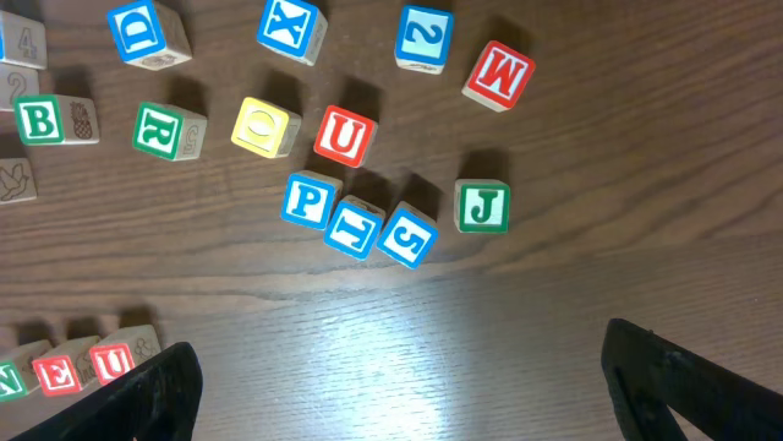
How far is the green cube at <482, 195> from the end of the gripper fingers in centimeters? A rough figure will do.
about 17 cm
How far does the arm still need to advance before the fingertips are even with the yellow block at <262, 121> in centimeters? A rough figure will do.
about 17 cm
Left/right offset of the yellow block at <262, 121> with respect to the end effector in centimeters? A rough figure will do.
left by 8 cm
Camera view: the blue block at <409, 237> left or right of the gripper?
right
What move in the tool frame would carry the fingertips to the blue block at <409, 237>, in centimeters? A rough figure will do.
right by 1 cm; down by 4 cm; forward by 15 cm
